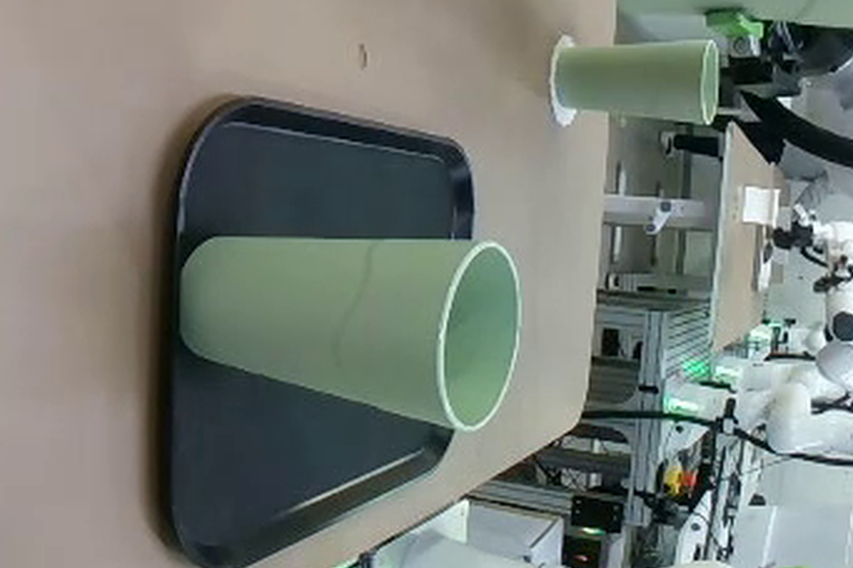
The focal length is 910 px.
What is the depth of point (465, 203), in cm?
72.4
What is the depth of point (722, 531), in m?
2.861
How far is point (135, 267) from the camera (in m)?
0.410
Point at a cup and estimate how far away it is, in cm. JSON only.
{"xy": [392, 327], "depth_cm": 37.4}
